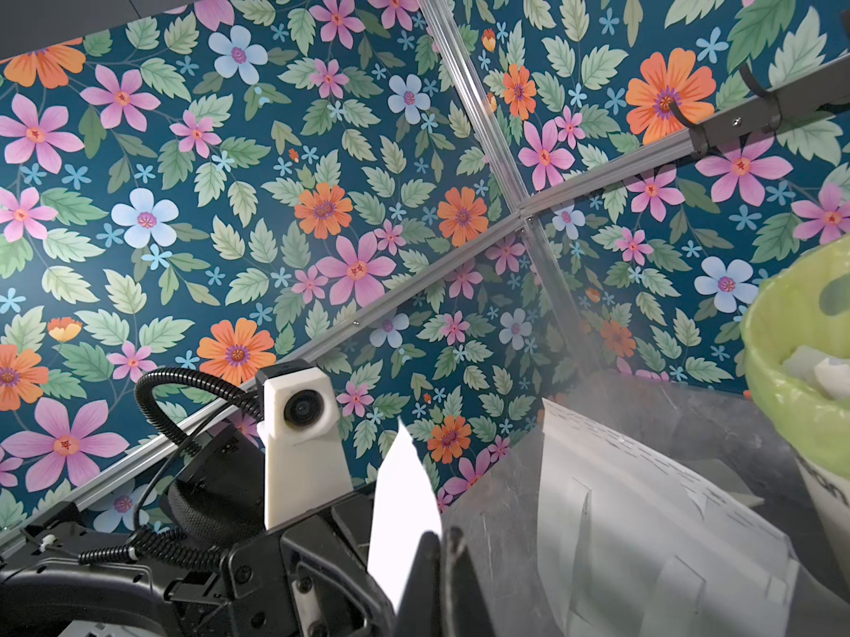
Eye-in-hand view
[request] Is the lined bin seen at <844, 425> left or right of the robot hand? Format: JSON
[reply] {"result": "right"}
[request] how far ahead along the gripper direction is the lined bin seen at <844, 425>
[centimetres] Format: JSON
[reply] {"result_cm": 8.0}
